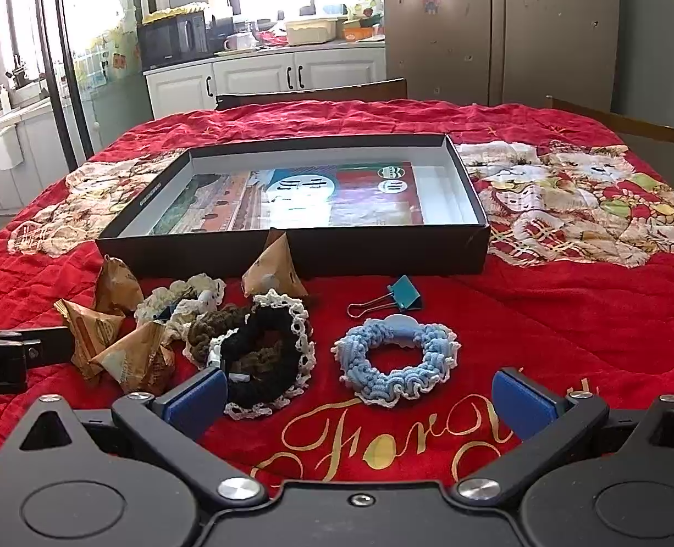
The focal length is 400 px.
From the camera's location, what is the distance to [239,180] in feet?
1.485

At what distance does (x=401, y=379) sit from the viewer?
8.08 inches

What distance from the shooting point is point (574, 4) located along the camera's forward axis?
1.064 meters

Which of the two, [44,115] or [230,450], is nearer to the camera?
[230,450]

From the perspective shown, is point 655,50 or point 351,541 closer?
point 351,541

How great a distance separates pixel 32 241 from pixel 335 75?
166.9cm

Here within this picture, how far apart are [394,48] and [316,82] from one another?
0.573m

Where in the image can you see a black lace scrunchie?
(264,353)

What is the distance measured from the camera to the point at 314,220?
0.367 m

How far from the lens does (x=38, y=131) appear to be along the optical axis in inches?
79.75

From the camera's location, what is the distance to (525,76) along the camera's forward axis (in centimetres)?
127.8

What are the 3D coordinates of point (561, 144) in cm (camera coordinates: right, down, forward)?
(31.7, -18.5, 49.9)

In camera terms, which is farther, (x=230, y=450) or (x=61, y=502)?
(x=230, y=450)

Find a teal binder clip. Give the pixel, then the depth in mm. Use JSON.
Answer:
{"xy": [398, 295], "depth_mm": 276}

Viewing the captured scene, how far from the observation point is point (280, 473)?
7.07 inches

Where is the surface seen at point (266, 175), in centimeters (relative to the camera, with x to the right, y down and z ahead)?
(-8.1, -11.2, 45.8)

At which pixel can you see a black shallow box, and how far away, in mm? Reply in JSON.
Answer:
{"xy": [308, 254], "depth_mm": 296}

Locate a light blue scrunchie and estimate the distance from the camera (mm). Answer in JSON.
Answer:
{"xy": [396, 359], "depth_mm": 231}

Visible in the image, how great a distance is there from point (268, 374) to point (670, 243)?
376 mm

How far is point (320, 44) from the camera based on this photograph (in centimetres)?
179.0

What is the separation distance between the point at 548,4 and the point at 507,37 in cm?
21.8
